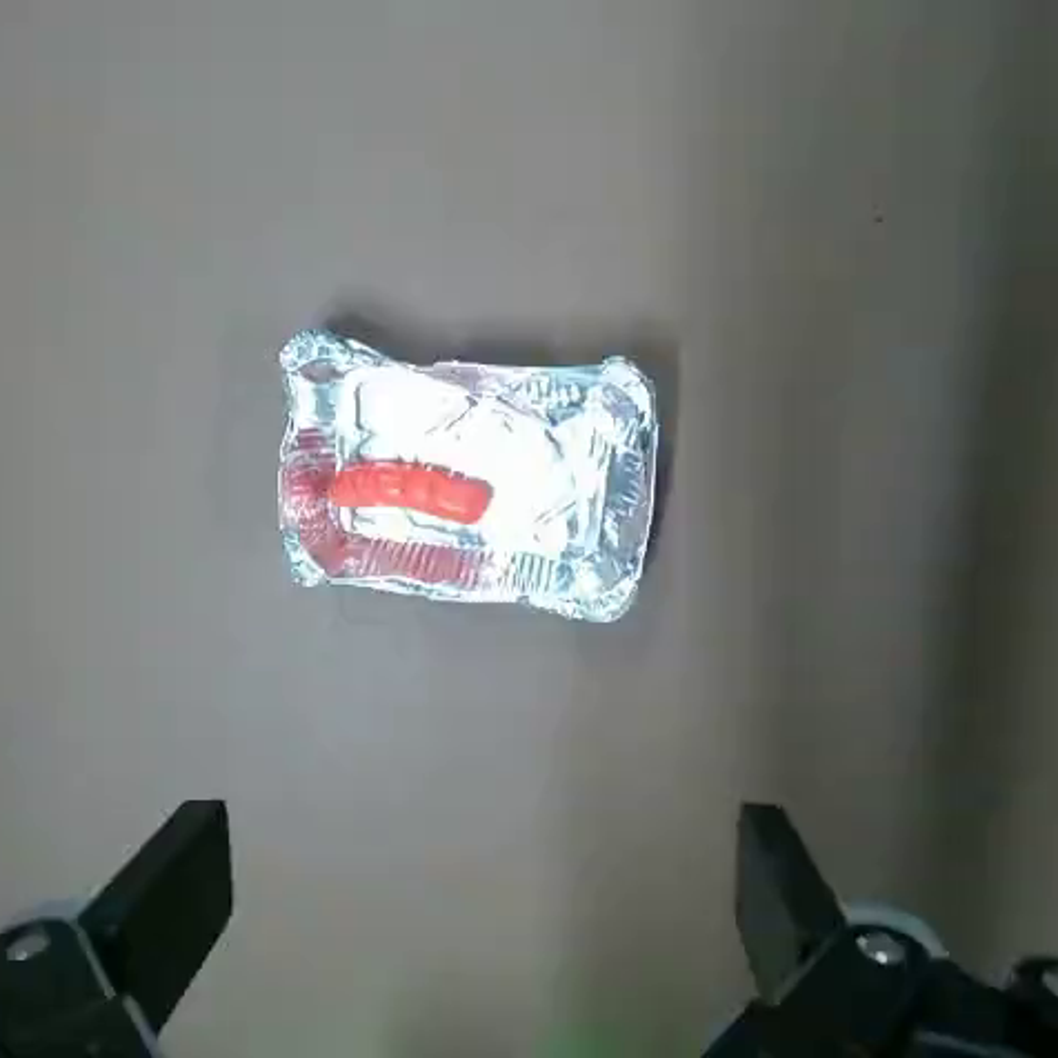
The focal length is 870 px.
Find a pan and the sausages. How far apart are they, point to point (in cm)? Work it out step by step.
Pan: at (565, 490), depth ≈ 54.2 cm
Sausages: at (410, 490), depth ≈ 54.5 cm
Gap in the image plane ≈ 9.8 cm
Depth gap = 54.5 - 54.2 = 0.3 cm
Straight-line distance = sqrt(gap in the image plane^2 + depth gap^2) = sqrt(9.8^2 + 0.3^2) = 9.8 cm
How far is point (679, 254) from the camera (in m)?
0.527
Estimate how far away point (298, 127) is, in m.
0.523
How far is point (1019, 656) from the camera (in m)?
0.568
